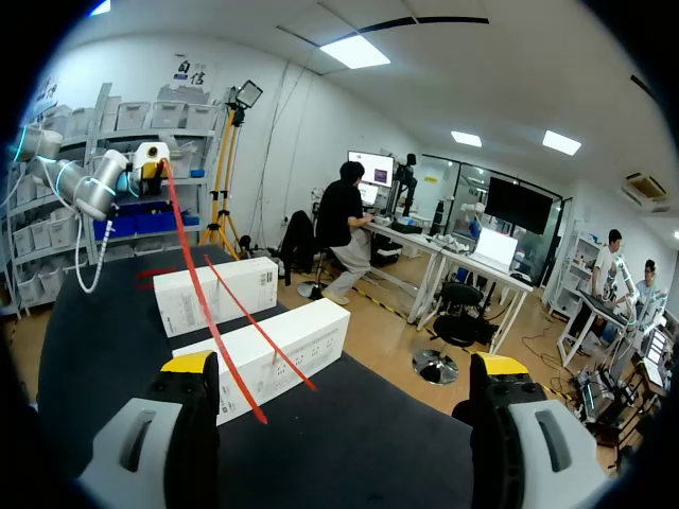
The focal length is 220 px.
Of pixel (x=347, y=130) and pixel (x=348, y=274), the one with the larger depth is pixel (x=347, y=130).
The range from the camera to pixel (x=260, y=327) is 0.3 m.
The range from the camera to pixel (x=407, y=291) is 2.5 m.
Measured from the camera, pixel (x=499, y=150) is 3.4 m away.
